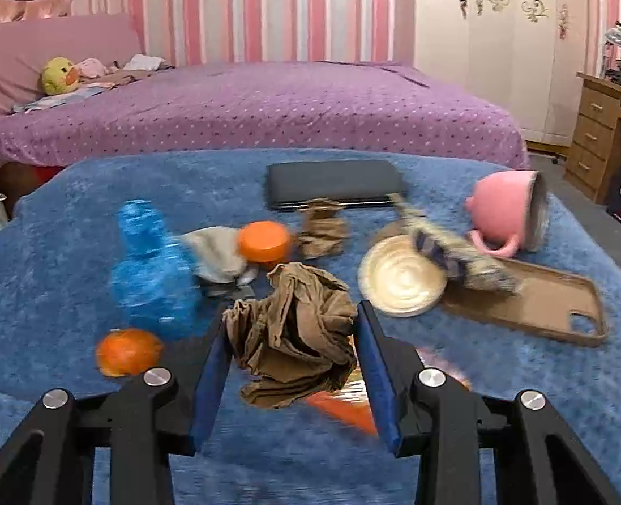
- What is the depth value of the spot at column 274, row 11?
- That's 230.7 cm.
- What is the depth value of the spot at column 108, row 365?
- That's 18.2 cm.
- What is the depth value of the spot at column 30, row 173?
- That's 98.9 cm.
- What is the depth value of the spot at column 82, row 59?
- That's 164.0 cm.
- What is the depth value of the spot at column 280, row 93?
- That's 105.1 cm.
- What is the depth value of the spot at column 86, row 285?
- That's 24.6 cm.
